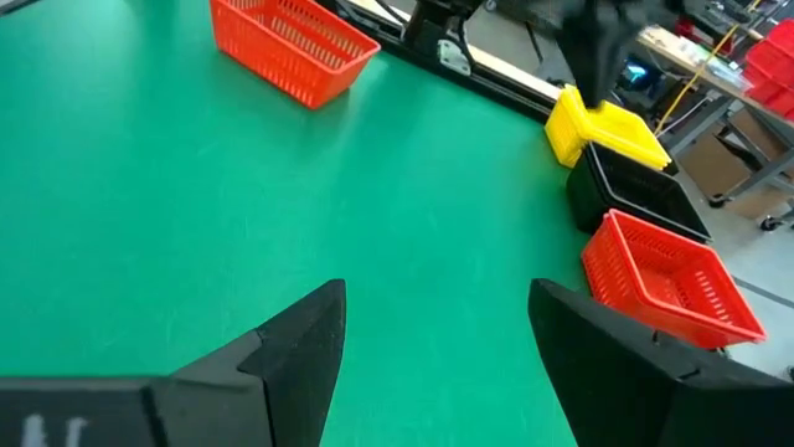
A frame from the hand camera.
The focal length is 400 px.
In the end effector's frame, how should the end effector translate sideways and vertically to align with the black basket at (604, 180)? 214 millimeters to the right, 52 millimeters down.
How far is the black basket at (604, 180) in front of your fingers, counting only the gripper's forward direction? About 333 millimeters.
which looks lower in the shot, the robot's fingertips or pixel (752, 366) Pixel (752, 366).
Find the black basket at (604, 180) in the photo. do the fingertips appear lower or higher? Lower.
